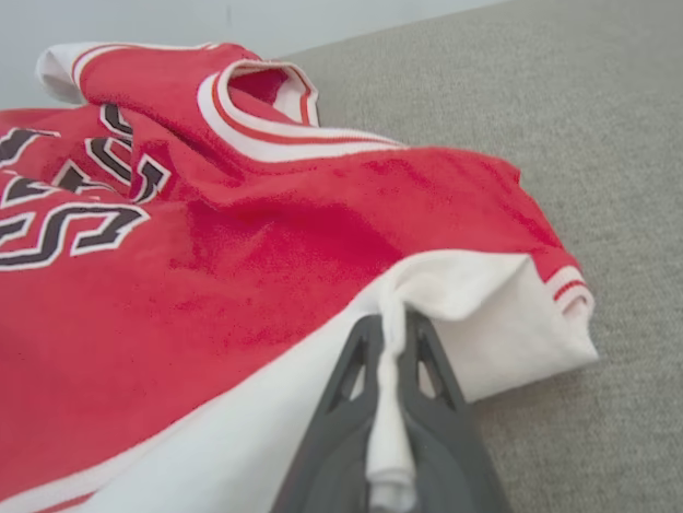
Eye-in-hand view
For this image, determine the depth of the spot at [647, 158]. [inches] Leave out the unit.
7.3
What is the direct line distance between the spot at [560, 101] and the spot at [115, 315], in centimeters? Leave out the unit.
19.3
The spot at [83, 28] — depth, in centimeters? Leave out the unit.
57.9
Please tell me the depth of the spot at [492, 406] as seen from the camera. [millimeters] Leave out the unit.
137
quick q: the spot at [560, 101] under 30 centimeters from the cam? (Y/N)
Y.
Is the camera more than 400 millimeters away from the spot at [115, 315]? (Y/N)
N.
